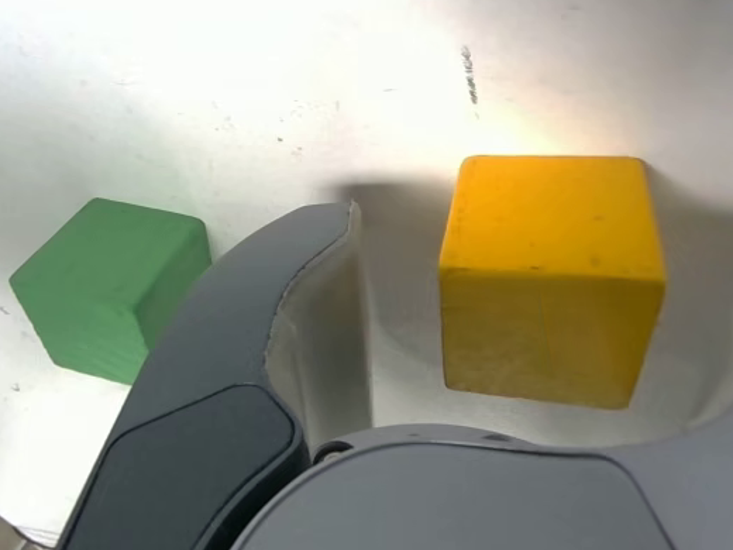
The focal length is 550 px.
Checking: how far is the spot at (x=58, y=323) from my camera right now, in cm?
Around 15.7 cm.
How distant is the yellow cube at (x=551, y=277) from the spot at (x=143, y=219), in cm?
Around 12.5 cm.
Compare the yellow cube at (x=551, y=277) with the spot at (x=143, y=219): which one is closer to the camera?
The yellow cube at (x=551, y=277).
The spot at (x=495, y=319) is how far from the camera, in cm?
Around 10.8 cm.
Compare the spot at (x=90, y=516) with the spot at (x=229, y=48): which one is closer to the camera?
The spot at (x=90, y=516).
am i right that the spot at (x=488, y=316) is further from camera than the spot at (x=72, y=347)
Return a boolean.
False
How far is it from the spot at (x=72, y=347) over to the spot at (x=488, y=316), in cm?
Around 12.6 cm.
